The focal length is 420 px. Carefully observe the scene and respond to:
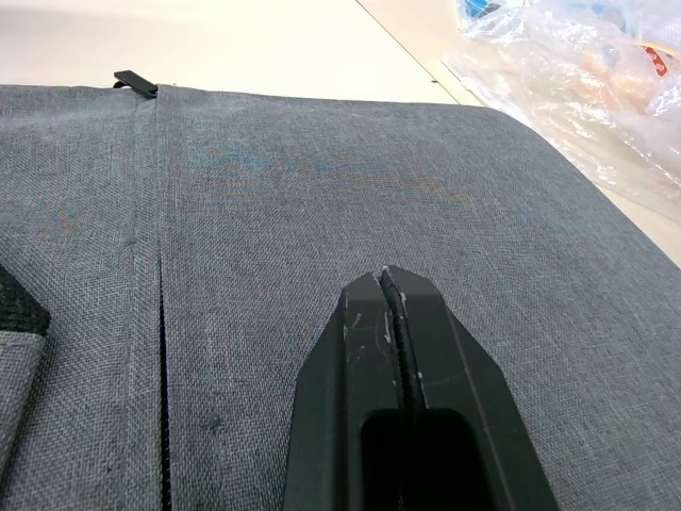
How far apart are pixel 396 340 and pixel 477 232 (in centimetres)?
7.9

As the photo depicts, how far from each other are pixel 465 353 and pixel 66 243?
0.315 feet

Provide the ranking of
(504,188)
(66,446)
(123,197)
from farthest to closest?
(504,188) → (123,197) → (66,446)

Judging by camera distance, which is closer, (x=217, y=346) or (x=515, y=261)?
(x=217, y=346)

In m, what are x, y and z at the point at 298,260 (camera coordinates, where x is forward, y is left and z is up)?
(0.111, 0.012, -0.002)

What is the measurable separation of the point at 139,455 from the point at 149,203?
0.07 meters

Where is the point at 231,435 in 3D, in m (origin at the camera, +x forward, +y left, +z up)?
(0.075, 0.020, -0.033)

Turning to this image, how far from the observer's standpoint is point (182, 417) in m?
0.07

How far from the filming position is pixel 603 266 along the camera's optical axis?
0.14 m

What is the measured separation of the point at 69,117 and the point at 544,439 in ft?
0.56

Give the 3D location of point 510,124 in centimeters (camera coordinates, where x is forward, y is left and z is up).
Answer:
(23.5, -9.4, 7.2)

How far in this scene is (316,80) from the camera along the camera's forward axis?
261 mm

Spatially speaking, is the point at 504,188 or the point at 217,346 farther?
the point at 504,188

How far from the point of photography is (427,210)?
0.14m

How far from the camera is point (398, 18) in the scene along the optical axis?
37.3 cm

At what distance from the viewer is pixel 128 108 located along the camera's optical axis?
0.16 metres

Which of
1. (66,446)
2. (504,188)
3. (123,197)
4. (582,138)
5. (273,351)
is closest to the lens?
(66,446)

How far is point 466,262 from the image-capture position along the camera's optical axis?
0.12m

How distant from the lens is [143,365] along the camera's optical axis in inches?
3.15

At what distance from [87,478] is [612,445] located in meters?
0.10

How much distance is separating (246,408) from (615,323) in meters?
0.10

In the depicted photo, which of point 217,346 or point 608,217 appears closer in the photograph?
point 217,346

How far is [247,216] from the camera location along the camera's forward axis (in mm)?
118
